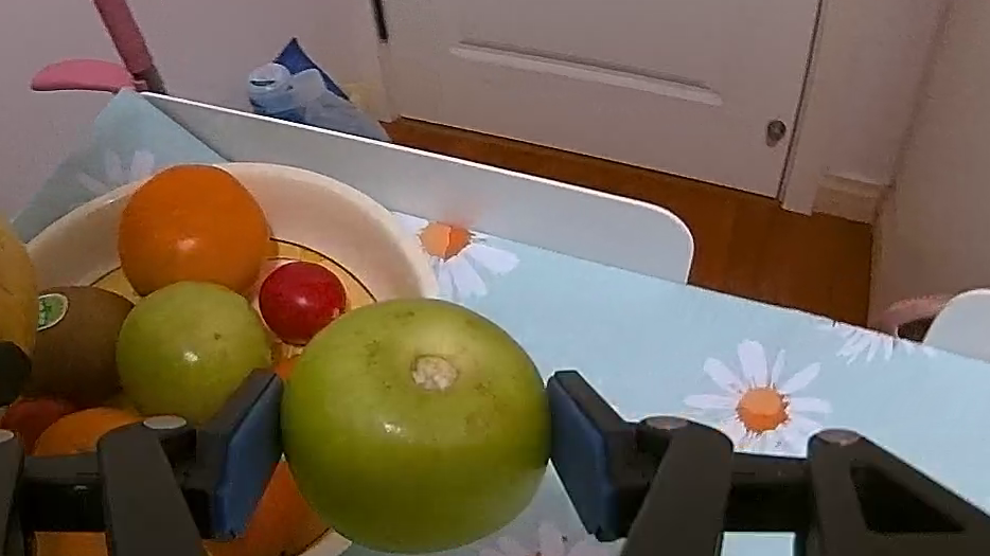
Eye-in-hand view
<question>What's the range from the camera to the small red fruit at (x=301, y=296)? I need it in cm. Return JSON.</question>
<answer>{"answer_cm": 28.7}</answer>
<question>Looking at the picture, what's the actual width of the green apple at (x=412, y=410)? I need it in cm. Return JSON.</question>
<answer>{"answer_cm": 4.4}</answer>
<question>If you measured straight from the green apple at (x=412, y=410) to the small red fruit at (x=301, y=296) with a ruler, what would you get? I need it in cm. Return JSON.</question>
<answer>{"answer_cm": 17.4}</answer>
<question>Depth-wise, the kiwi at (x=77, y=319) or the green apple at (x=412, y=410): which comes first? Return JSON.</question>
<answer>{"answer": "green apple"}</answer>
